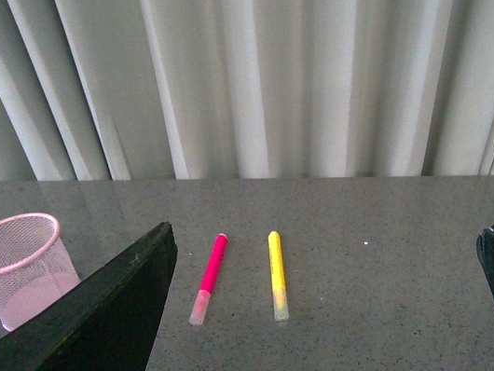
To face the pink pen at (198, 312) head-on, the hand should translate 0.111 m to the left and 0.290 m down.
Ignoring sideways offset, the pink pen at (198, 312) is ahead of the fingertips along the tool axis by 0.189 m.
